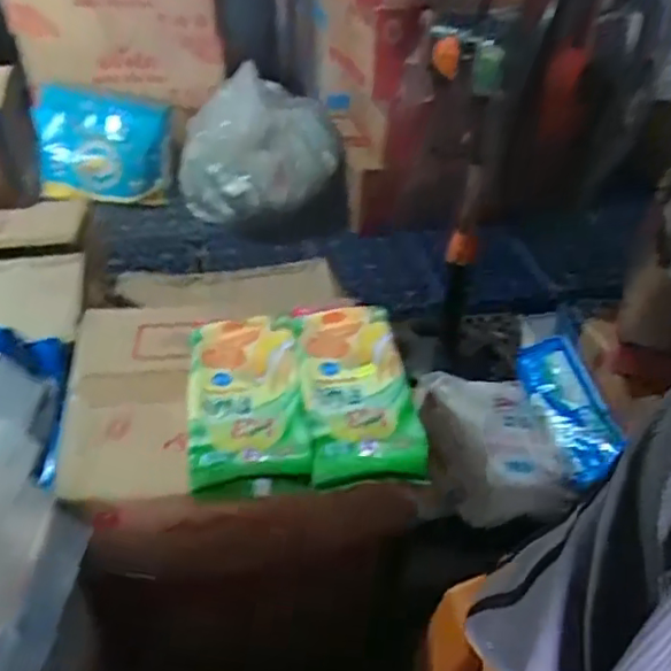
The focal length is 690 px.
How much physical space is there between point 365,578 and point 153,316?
0.422 meters

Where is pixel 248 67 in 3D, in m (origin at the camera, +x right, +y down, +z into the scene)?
(-0.228, -0.705, 1.818)

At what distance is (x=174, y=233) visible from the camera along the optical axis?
80.75 inches

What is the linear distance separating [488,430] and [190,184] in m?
1.436

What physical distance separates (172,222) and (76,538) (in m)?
1.614

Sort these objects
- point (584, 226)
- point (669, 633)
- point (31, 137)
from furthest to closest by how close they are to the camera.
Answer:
point (31, 137) → point (584, 226) → point (669, 633)

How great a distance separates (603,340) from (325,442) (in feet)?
2.941

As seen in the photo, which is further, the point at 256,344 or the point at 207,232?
the point at 207,232

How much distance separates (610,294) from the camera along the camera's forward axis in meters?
1.807

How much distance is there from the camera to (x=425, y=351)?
1557 millimetres

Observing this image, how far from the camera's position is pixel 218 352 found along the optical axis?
2.407 ft

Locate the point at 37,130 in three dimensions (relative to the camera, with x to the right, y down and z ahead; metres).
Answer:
(-0.809, -0.556, 1.876)

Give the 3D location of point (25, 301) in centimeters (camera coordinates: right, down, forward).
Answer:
(-41.5, -4.5, 92.7)

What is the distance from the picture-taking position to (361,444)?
637 mm

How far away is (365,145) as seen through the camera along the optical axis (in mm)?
2073

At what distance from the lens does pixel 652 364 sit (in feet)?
3.698

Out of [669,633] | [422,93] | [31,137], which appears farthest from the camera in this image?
[31,137]

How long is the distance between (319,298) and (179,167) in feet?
2.863

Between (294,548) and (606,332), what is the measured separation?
865mm

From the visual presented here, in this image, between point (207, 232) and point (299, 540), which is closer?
point (299, 540)

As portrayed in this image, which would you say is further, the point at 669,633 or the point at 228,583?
the point at 228,583

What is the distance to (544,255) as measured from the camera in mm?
1722

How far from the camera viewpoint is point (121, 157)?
2022 millimetres
